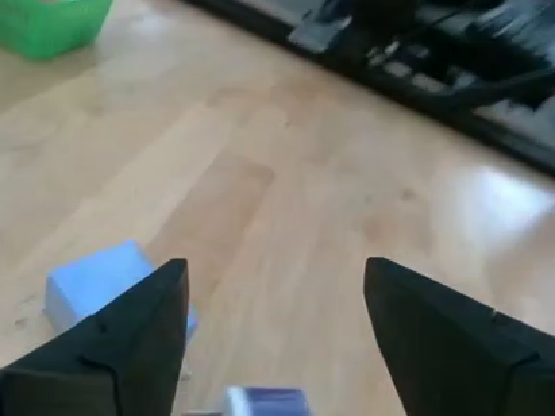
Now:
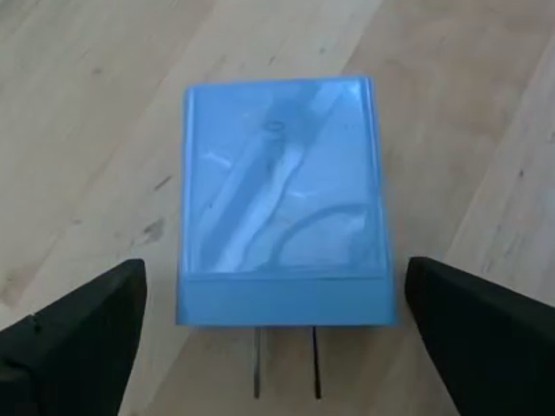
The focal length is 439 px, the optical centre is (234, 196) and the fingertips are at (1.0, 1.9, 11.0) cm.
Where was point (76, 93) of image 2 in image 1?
out of view
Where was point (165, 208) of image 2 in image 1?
[29, 312]
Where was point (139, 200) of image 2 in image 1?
[11, 308]
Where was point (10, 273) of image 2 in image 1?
out of view
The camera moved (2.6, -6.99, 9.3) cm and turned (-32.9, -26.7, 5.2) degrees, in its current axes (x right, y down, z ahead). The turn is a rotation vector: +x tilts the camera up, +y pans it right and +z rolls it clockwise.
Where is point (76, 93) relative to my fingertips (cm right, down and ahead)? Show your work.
Same point in image 1: out of view, so can't triangulate
Depth by eye ≈ 13.3 cm
Right of the camera = (x − centre x) × depth / focal length = (76 − 234) × 13.3 / 439 = -4.8 cm
Down from the camera = (y − centre y) × depth / focal length = (93 − 196) × 13.3 / 439 = -3.1 cm
From the fingertips = (right, down, depth) − fingertips = (-4.8, -3.1, 13.3) − (1.0, 1.9, 11.0) = (-5.8, -5.0, 2.3) cm
Is that point where the fingertips would close? no
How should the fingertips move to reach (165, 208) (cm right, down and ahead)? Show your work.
Same point in image 1: (29, 312)
Lens distortion: small
Corrected for the turn = (29, 312) rotated by (32.9, 26.7, -5.2) degrees = (249, 57)
Disparity in y = 57 − 208 = -151 px
Pixels from centre = 57 − 196 = -139 px
Depth = (focal length × move down − pixels from centre × move ahead) / disparity = (439 × (-6.99) − (-139) × 9.3) / (-151) = (-3068.61 − (-1292.7)) / (-151) = -1775.91 / (-151) = 11.8 cm
Right of the camera = (x − centre x) × depth / focal length = (165 − 234) × 11.8 / 439 = -1.9 cm
Down from the camera = (y − centre y) × depth / focal length = (208 − 196) × 11.8 / 439 = 0.3 cm
From the fingertips = (right, down, depth) − fingertips = (-1.9, 0.3, 11.8) − (1.0, 1.9, 11.0) = (-2.9, -1.6, 0.8) cm
Is that point where the fingertips would close? maybe
